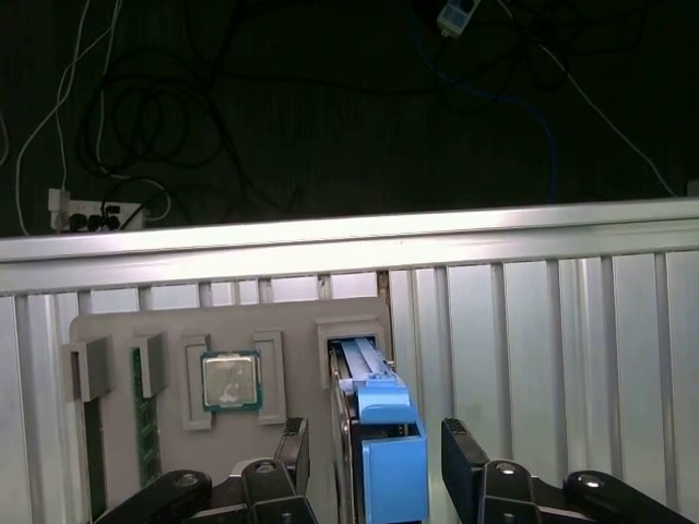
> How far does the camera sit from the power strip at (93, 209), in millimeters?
I'd estimate 1086 millimeters.
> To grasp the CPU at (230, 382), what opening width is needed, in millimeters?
Approximately 36 millimeters.
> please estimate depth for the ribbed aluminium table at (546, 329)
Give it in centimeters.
It's roughly 30.0 centimeters from the lens.
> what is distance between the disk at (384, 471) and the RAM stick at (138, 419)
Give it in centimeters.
Straight line: 18.2 centimeters.
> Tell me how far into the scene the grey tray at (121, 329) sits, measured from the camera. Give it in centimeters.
The depth is 27.5 centimeters.
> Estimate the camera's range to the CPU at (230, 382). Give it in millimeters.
Its depth is about 268 millimeters.
